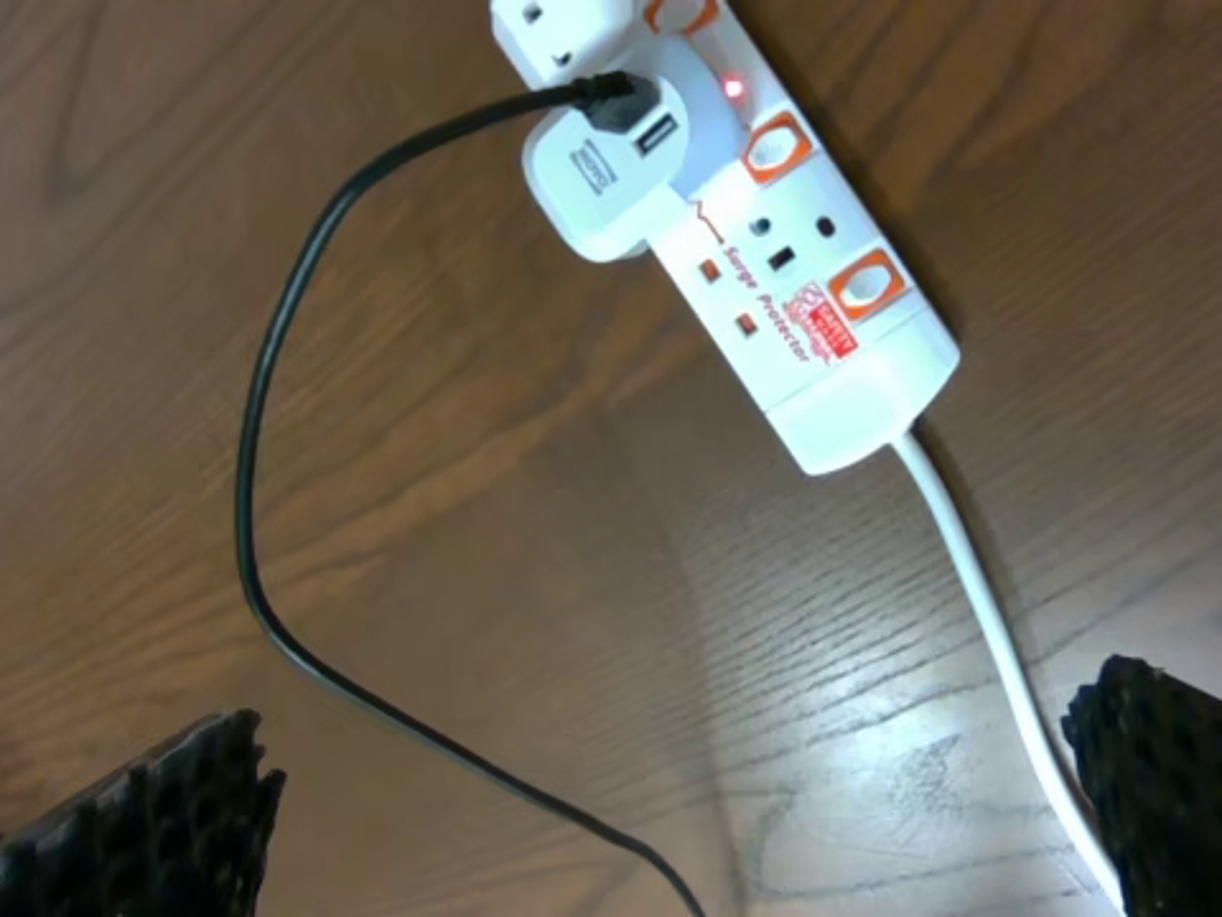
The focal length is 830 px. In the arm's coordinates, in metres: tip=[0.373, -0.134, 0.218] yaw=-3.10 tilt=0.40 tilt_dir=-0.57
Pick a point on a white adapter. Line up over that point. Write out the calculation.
White adapter: pixel (711, 187)
Where the gripper would land: (840, 442)
Offset right in the image ≈ -0.046 m
Offset up in the image ≈ 0.086 m
Image right, in the arm's axes = (cos(yaw), sin(yaw)) = (cos(-3.10), sin(-3.10)) = (-0.999, -0.042)
Image up, in the arm's axes = (-sin(yaw), cos(yaw)) = (0.042, -0.999)
Move = offset right × image right + offset up × image up = -0.046 × (-0.999, -0.042) + 0.086 × (0.042, -0.999) = (0.050, -0.084) m
Goal = tip + move = (0.373, -0.134) + (0.050, -0.084) = (0.423, -0.218) m
Distance to move = √(0.050² + (-0.084)²) = 0.098 m
Lined up before the move (within 0.02 m)? 0.098 ≥ 0.02, so no
